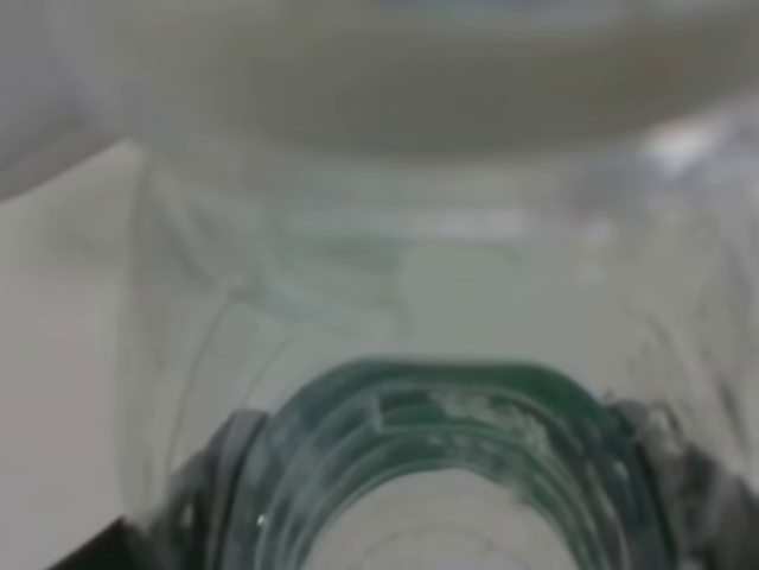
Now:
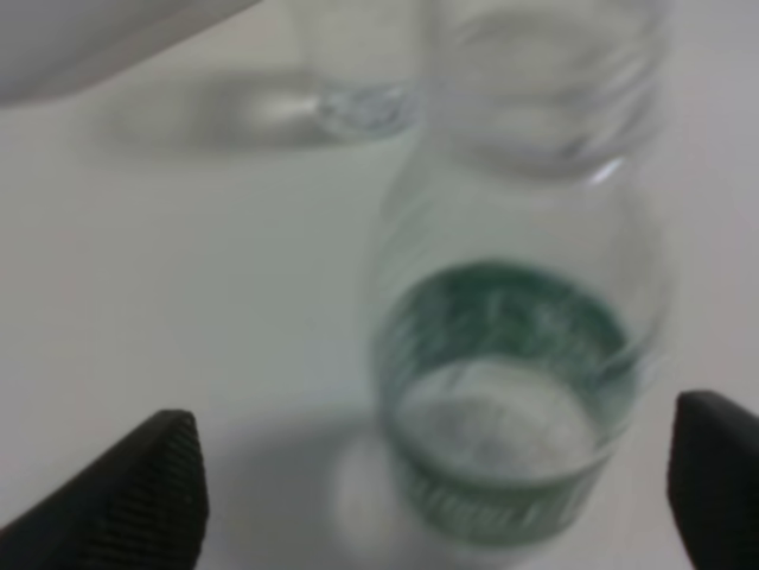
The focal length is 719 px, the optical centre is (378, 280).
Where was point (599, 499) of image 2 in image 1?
out of view
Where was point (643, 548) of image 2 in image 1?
out of view
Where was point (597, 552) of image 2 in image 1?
out of view
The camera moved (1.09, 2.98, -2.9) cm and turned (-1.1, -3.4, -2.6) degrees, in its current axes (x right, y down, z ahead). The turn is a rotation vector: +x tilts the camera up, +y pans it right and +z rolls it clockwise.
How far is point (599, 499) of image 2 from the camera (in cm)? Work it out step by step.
Same point in image 1: out of view, so can't triangulate
Estimated depth ≈ 20.9 cm
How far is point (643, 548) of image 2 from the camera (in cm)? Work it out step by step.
Same point in image 1: out of view, so can't triangulate
Estimated depth ≈ 19.8 cm
